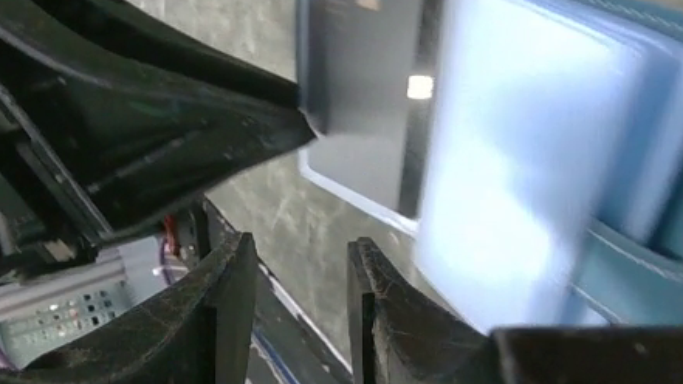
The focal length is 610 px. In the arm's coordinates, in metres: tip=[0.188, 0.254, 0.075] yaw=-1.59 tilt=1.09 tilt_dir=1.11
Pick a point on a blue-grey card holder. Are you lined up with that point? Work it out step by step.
Blue-grey card holder: at (672, 279)
Going straight down, the gripper lands at: (469, 188)
Error right in the picture ≈ 0.059 m
Error up in the picture ≈ 0.008 m (measured in the arm's xy plane; from this camera angle, the point appears below the landing spot)
Picture right, in the arm's axes = (cos(yaw), sin(yaw)) = (cos(-1.59), sin(-1.59)) = (-0.019, -1.000)
Picture up, in the arm's axes = (-sin(yaw), cos(yaw)) = (1.000, -0.019)
Move = error right × picture right + error up × picture up = 0.059 × (-0.019, -1.000) + 0.008 × (1.000, -0.019) = (0.007, -0.059) m
Goal = tip + move = (0.188, 0.254) + (0.007, -0.059) = (0.195, 0.195) m
Distance to move = √(0.007² + (-0.059)²) = 0.059 m
Lined up (within 0.02 m)? 0.059 ≥ 0.02, so no
